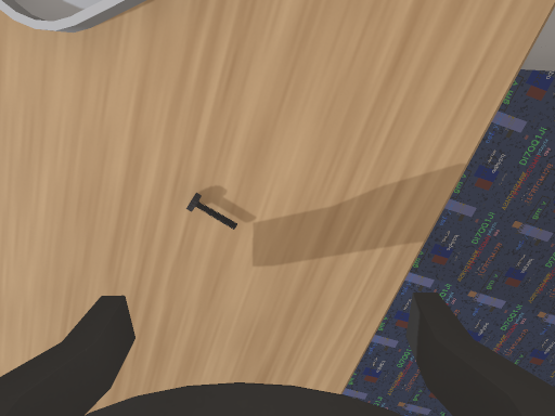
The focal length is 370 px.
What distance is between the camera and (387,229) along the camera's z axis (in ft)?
0.476

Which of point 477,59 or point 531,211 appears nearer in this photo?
point 477,59

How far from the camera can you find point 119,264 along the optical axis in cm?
15.1

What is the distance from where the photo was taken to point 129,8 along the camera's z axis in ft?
0.376

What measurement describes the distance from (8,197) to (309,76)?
121 mm

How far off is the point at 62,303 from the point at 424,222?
0.156 meters

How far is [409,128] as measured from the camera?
0.130 m

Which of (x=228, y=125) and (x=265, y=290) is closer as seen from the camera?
(x=228, y=125)

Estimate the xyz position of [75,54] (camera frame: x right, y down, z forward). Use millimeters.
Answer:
(-66, -50, 120)

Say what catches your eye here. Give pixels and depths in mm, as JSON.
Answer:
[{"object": "bolt", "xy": [209, 211], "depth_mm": 137}]

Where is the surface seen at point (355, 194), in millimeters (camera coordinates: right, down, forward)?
(30, -5, 139)

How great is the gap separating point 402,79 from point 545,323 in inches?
45.68

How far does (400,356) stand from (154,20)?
1107mm

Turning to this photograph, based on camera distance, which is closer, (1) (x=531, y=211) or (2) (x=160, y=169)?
(2) (x=160, y=169)

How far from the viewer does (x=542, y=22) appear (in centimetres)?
11.7

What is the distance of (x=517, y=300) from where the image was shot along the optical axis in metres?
0.962

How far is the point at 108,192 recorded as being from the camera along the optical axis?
0.139 m

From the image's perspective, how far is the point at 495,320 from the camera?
3.237 feet
